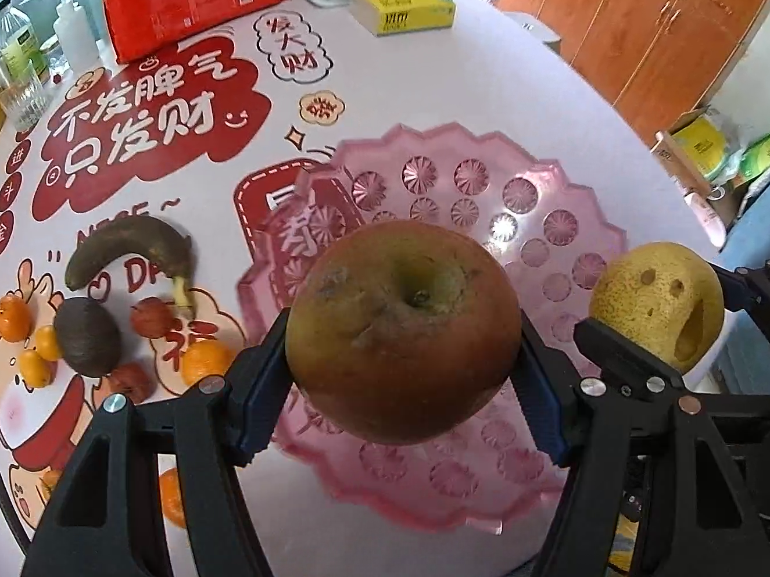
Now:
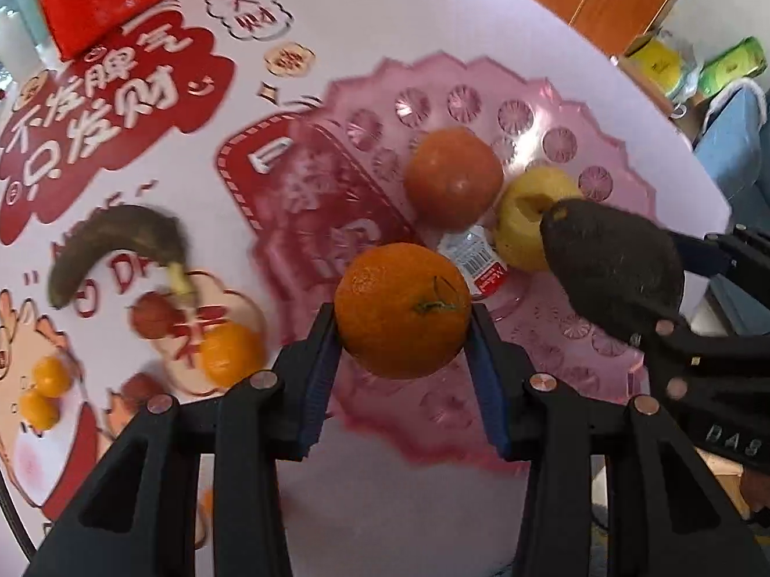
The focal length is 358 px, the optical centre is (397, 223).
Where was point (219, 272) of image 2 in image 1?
[217, 294]
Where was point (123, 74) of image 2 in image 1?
[170, 91]
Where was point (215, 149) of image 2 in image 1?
[237, 182]
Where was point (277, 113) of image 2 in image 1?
[299, 158]
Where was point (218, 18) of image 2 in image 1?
[265, 54]
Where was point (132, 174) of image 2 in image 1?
[160, 188]
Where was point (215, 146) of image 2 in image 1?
[238, 179]
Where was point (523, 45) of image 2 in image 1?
[553, 118]
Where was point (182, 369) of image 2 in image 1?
[169, 369]
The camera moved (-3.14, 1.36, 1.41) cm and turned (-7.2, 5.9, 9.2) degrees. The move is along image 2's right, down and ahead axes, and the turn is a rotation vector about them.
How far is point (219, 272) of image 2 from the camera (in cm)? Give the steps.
Same point in image 1: (217, 294)
Lens distortion: too large to triangulate
Depth ≈ 22.2 cm
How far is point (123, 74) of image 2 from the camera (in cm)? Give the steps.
Same point in image 1: (170, 91)
Lens distortion: too large to triangulate
Depth ≈ 28.9 cm
